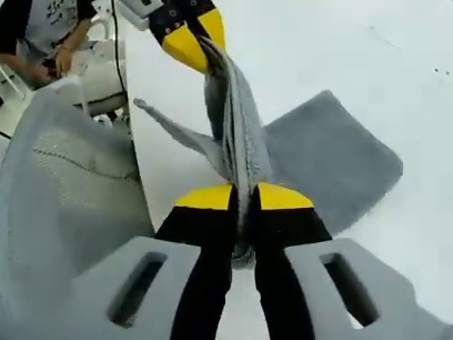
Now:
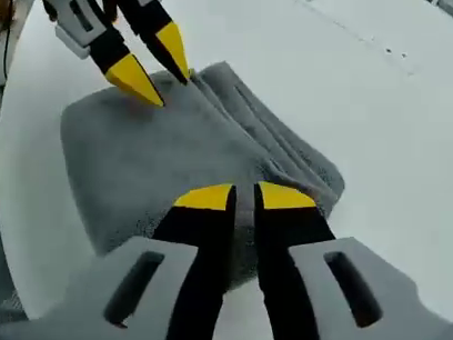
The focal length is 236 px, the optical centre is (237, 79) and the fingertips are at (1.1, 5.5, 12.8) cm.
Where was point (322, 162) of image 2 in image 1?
[386, 159]
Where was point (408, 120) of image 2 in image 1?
[447, 128]
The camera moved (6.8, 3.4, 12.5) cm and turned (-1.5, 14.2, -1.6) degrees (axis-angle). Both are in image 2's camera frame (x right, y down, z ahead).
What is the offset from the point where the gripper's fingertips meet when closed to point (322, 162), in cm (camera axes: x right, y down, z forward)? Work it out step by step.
Same point in image 1: (386, 159)
Lens distortion: too large to triangulate
Estimated depth: about 17.8 cm
Right of the camera: about 7.1 cm
Down from the camera: about 6.9 cm
From the fingertips = (right, down, depth) - fingertips = (7.1, 6.9, 17.8) - (1.1, 5.5, 12.8) = (6.0, 1.4, 5.0) cm
Between the fingers? no
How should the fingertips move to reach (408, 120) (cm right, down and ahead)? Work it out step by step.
Same point in image 1: (447, 128)
Lens distortion: too large to triangulate
Estimated depth: about 23.5 cm
Right of the camera: about 21.4 cm
Down from the camera: about 5.1 cm
From the fingertips = (right, down, depth) - fingertips = (21.4, 5.1, 23.5) - (1.1, 5.5, 12.8) = (20.3, -0.4, 10.7) cm
Between the fingers? no
